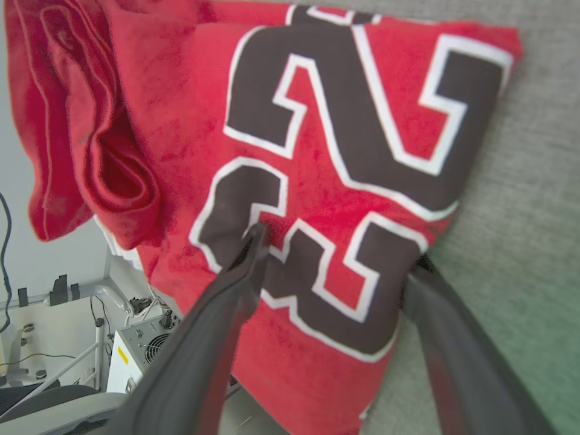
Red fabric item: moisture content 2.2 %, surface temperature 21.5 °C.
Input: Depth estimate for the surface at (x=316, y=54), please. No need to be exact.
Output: 8 centimeters
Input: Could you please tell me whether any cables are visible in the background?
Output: Yes, there are.
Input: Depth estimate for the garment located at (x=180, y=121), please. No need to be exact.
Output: 13 centimeters
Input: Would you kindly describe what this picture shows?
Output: A gripper's dark fingers are over a crumpled red piece of fabric with black, white-outlined markings on a grey surface, with some equipment and cables in the background.
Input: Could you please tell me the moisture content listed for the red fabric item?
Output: The listed moisture content is 2.2 %.
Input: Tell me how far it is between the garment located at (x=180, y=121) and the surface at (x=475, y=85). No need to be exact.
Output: 11 centimeters
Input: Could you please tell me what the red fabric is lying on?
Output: The red fabric is lying on a grey surface.
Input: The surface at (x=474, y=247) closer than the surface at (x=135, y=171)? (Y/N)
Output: Y
